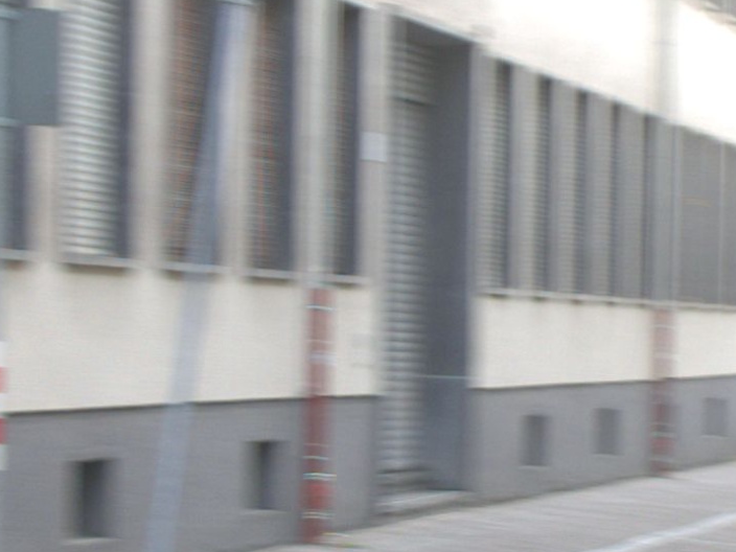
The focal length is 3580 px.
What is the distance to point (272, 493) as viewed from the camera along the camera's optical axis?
76.3 feet

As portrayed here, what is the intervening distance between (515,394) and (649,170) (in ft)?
22.3

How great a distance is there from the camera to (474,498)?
28.9 meters

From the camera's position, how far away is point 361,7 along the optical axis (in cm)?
2470

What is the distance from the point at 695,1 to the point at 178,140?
18336 mm

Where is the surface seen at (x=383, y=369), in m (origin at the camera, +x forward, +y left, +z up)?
(25.89, -0.11, -0.67)

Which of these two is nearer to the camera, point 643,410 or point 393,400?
point 393,400

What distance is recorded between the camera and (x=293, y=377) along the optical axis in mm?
23627

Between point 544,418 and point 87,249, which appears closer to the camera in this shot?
point 87,249

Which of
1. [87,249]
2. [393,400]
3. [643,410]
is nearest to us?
[87,249]

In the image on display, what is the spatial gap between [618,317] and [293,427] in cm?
1164

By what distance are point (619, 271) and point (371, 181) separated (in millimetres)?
9155

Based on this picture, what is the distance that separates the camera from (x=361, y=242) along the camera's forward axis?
25895mm

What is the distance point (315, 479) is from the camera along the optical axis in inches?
958

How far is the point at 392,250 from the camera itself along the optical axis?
26.2 m

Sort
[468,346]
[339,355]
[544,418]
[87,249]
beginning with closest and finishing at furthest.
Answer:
1. [87,249]
2. [339,355]
3. [468,346]
4. [544,418]

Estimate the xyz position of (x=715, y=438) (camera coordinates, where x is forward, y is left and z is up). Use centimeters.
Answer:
(4084, -396, -184)

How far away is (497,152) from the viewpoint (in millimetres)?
29718

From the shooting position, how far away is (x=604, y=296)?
3423 cm

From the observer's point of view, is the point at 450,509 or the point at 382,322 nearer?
the point at 382,322

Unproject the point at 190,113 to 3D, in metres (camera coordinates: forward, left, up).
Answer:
(21.46, 1.06, 0.97)

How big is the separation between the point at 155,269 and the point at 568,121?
42.6 feet

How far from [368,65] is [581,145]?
7.45 meters
